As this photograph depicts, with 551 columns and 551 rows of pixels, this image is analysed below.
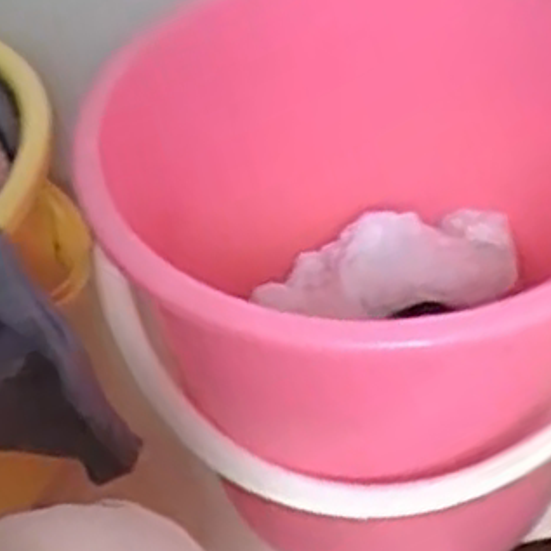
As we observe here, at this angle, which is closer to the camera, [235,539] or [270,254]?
[235,539]

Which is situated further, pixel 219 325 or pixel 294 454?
pixel 294 454

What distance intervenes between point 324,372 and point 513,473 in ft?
0.39

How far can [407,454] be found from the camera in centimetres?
64.7

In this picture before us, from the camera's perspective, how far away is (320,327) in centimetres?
53.8

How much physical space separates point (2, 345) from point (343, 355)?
0.19m

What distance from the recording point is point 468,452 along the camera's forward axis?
0.64 m

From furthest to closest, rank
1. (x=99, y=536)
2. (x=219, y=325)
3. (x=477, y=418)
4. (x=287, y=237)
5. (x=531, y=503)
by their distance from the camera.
(x=287, y=237), (x=531, y=503), (x=477, y=418), (x=219, y=325), (x=99, y=536)

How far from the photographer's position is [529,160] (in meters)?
0.87

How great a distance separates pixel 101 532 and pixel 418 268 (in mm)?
477

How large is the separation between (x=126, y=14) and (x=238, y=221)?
19.6 centimetres

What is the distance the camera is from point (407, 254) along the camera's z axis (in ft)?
2.63

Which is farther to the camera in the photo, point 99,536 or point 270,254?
point 270,254

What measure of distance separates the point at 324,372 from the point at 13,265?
186 millimetres

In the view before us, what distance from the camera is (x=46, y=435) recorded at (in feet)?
2.11

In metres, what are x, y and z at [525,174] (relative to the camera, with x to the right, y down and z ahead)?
(0.195, -0.079, 0.880)

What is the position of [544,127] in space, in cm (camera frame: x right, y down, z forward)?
(20.1, -11.1, 84.1)

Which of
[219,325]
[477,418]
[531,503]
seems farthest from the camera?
[531,503]

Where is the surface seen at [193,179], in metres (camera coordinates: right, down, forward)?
(-0.063, -0.074, 0.858)

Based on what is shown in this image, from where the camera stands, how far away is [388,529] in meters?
0.79

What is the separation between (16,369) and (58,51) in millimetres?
295

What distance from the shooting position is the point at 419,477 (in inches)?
25.48

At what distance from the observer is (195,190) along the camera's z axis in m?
0.87
